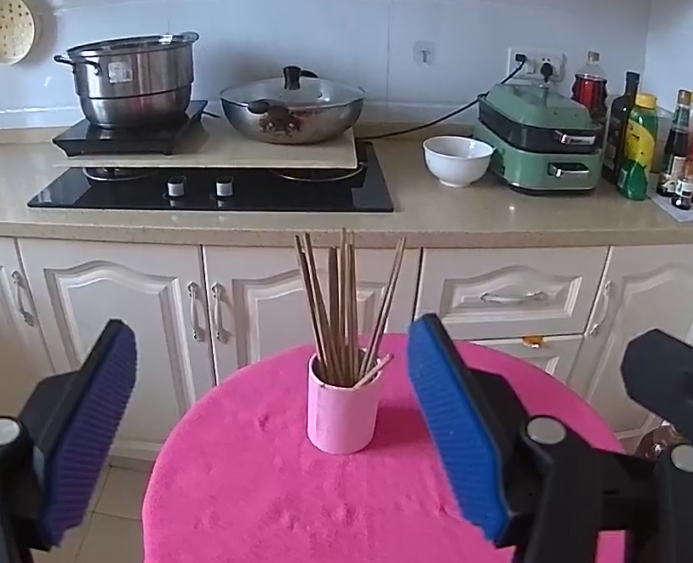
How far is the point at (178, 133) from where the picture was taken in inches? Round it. 41 in.
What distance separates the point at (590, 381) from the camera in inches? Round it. 47 in.
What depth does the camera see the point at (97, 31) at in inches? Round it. 48 in.
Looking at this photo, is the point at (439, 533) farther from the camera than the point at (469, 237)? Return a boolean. False
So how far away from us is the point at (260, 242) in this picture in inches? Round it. 37 in.
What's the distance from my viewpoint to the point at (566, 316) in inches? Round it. 42 in.
